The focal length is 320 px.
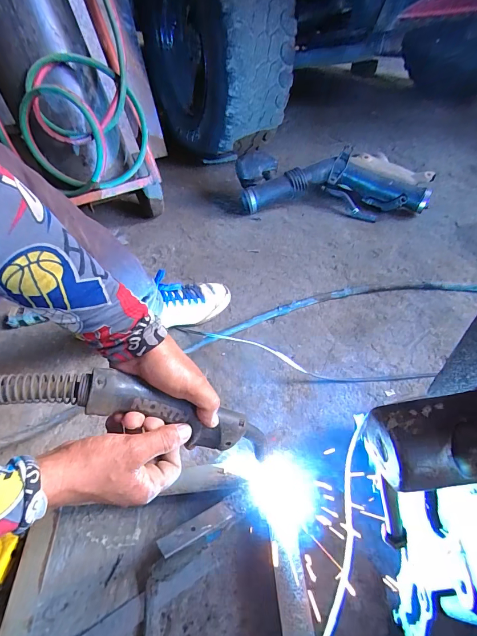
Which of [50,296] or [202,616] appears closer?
[50,296]

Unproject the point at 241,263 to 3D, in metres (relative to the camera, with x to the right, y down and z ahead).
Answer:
(0.007, -0.148, 0.877)

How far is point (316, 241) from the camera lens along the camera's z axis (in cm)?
91.4

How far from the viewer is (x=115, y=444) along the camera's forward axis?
0.291m

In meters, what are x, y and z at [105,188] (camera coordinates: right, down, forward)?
(-0.310, -0.302, 0.754)

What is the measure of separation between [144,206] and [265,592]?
1.096m

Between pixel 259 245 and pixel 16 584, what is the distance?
2.693 ft

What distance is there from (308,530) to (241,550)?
0.344ft

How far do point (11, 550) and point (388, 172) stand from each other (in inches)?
48.66

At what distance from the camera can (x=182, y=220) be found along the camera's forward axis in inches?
41.11

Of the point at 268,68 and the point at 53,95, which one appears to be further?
the point at 268,68

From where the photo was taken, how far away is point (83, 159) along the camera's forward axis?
747mm

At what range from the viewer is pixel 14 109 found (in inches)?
29.58

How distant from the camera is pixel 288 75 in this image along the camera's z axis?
3.161ft

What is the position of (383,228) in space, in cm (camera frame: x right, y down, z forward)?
(42.6, -26.3, 95.4)

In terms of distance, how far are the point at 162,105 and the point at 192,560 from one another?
1.643 metres

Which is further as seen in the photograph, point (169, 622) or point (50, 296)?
point (169, 622)

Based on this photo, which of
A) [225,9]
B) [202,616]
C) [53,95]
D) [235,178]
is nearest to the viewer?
[202,616]

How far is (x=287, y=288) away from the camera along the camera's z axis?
0.805m

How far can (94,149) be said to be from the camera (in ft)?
2.386

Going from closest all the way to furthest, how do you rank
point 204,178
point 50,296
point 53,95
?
point 50,296 → point 53,95 → point 204,178

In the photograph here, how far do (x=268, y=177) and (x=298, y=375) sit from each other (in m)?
0.707

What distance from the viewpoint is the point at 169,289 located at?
68.0cm
